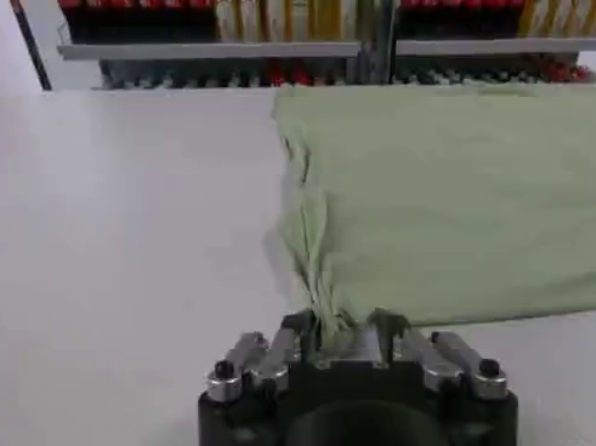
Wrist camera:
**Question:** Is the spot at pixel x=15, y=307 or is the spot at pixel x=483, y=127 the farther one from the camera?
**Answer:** spot at pixel x=483, y=127

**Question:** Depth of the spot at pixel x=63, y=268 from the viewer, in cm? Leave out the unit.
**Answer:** 27.1

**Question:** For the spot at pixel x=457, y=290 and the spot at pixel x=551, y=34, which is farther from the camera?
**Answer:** spot at pixel x=551, y=34

